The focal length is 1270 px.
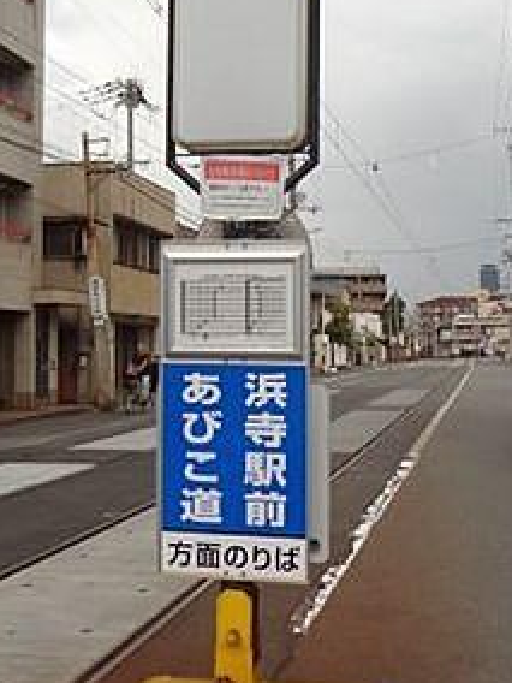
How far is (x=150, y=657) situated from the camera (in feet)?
24.1

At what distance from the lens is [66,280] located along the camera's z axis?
41.0m

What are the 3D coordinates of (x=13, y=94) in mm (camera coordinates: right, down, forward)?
(-7194, -7296, 37343)

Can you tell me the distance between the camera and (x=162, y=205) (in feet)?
156

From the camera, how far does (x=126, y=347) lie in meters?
47.9

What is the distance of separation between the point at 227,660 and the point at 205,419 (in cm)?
90

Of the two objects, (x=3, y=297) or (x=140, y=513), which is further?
(x=3, y=297)

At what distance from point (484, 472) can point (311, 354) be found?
1362cm

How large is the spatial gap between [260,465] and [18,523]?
27.7 ft

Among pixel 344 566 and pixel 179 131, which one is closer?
pixel 179 131

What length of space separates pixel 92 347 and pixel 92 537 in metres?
29.8

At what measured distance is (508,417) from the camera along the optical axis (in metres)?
31.4

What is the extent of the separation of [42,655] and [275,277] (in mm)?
3419

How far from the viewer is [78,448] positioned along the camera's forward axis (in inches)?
890

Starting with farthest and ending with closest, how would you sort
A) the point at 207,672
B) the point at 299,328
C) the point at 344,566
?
1. the point at 344,566
2. the point at 207,672
3. the point at 299,328

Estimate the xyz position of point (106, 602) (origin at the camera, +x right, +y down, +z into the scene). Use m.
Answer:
(-1.01, 1.77, 8.78)

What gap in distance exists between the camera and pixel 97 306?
3777cm

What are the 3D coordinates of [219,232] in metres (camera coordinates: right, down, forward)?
(-0.14, -0.44, 5.09)

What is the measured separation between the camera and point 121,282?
43.1m

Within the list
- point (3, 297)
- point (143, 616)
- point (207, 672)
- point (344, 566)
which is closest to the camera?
point (207, 672)

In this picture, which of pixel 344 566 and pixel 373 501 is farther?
pixel 373 501

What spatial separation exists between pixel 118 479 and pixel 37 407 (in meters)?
21.5

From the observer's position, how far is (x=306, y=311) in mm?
4815
